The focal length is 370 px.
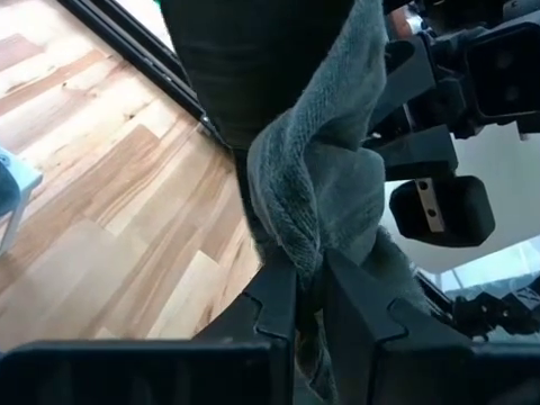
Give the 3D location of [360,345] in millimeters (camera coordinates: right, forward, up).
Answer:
(16, 65, -26)

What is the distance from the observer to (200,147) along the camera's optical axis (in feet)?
1.871

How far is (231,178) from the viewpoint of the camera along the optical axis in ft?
1.900

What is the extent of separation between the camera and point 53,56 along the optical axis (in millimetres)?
478

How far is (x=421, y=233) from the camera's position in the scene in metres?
0.251

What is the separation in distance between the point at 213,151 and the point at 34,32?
28.4cm

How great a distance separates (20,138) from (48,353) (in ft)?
1.481

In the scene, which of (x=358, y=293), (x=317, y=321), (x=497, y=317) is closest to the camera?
(x=358, y=293)

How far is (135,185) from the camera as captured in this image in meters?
0.462

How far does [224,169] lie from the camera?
58.0cm

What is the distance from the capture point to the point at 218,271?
47.6 centimetres

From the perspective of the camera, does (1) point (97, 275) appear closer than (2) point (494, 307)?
Yes

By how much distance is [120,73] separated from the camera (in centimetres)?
54.1

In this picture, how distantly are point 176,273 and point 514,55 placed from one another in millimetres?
382

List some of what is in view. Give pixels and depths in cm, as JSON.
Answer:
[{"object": "hat", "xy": [303, 242], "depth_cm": 9.9}]

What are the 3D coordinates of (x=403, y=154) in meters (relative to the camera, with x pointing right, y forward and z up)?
(0.072, 0.195, 0.026)

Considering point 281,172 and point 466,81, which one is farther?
point 466,81
